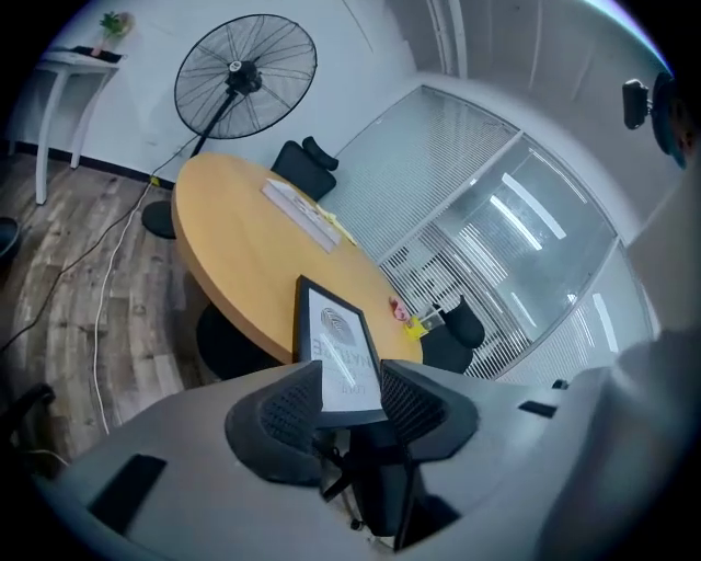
### Of the spot at (277, 203) and the spot at (441, 259), which has the smaller depth?
the spot at (277, 203)

### Estimate the camera's range to the spot at (226, 190). [mm]
approx. 260 mm

### Distance of the spot at (376, 401) from the lens? [mm]
approx. 185 mm

### Estimate, in the real 3D scene, the distance from the spot at (320, 279) to the spot at (478, 190). [mm]
approx. 1244 mm

### From this vantage point, how far off is the spot at (478, 190)? [mm]
approx. 880 mm

### In this picture, how far from the camera is the spot at (416, 201)? [mm]
approx. 1037 mm

### Checking: how far is the spot at (441, 259) from the spot at (416, 201)? [mm]
approx. 438 mm

### Is the separation between the spot at (320, 279) and the camera under 200 mm? (yes/no)
no

